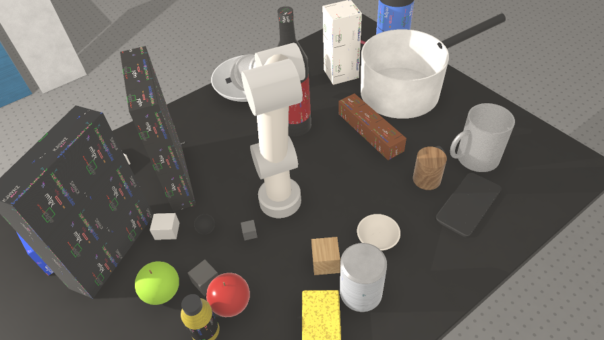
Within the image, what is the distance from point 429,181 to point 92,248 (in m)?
0.65

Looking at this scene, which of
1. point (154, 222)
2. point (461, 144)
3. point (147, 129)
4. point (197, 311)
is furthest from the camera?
point (461, 144)

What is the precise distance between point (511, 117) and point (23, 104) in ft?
8.10

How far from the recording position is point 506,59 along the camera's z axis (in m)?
2.53

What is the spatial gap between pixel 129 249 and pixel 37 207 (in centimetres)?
26.3

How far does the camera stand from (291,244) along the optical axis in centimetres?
90.8

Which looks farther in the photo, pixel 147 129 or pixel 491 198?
pixel 491 198

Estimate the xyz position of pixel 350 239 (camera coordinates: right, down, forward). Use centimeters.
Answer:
(9.3, 13.4, 90.8)

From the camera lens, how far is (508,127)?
3.161ft

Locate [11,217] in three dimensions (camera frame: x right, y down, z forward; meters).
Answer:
(-0.422, 0.069, 0.684)

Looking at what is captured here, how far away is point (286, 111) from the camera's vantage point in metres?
0.72

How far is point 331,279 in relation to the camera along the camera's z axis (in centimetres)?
85.5

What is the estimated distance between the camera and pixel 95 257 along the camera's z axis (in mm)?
832

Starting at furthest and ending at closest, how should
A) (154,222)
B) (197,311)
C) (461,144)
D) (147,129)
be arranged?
1. (461,144)
2. (154,222)
3. (147,129)
4. (197,311)

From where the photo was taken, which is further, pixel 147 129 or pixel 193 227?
pixel 193 227

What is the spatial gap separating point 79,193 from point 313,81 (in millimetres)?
666

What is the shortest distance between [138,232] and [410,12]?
82.5 cm

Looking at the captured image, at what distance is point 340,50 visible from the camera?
1.14 meters

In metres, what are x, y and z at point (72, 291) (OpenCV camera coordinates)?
(-0.422, 0.224, 0.867)

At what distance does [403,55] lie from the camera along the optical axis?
47.69 inches

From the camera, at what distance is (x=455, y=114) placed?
1.12 m

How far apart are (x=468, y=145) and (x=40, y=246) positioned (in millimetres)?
804
